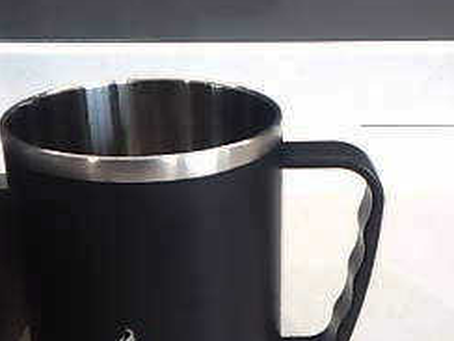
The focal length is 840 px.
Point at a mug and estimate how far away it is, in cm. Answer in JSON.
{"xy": [144, 179], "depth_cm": 21.9}
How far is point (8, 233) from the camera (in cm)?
48.5
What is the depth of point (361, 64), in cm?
59.0
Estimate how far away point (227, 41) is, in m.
0.602
